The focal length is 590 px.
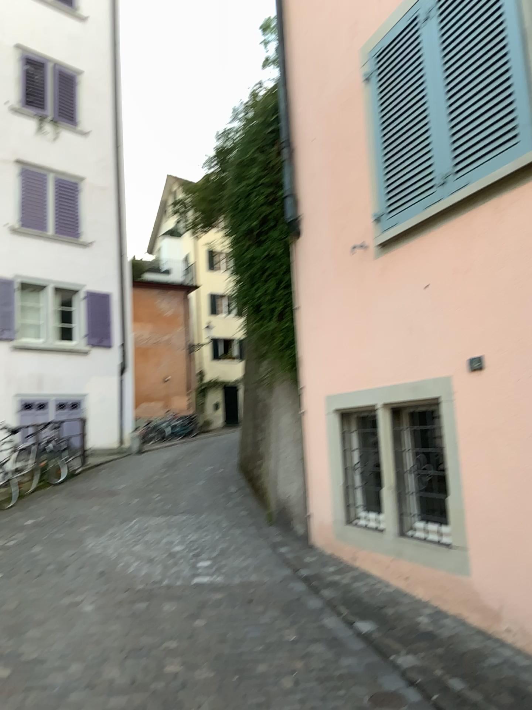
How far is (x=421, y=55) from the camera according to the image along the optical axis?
3926 mm

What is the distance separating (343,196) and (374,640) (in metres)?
3.29

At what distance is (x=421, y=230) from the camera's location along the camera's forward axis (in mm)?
4004

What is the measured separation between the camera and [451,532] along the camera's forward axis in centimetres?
366

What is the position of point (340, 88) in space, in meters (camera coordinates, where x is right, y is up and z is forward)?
(0.61, 2.20, 4.93)

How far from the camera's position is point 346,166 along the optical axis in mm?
4832

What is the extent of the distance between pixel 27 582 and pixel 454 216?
4.03 metres

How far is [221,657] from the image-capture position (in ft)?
10.7

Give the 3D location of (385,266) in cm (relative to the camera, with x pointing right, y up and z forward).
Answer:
(87, 64, 436)

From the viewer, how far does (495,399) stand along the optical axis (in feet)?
10.8

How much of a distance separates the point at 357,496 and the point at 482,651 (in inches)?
72.2

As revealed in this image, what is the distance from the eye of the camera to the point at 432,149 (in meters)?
3.82

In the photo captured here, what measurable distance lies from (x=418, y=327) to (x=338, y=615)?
1943 millimetres

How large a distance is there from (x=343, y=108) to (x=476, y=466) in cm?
308

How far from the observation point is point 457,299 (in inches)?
142

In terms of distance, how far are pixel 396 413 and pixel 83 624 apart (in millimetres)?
2501

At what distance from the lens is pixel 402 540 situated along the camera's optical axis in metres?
4.16

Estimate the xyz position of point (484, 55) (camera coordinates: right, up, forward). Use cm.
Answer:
(126, 171, 341)
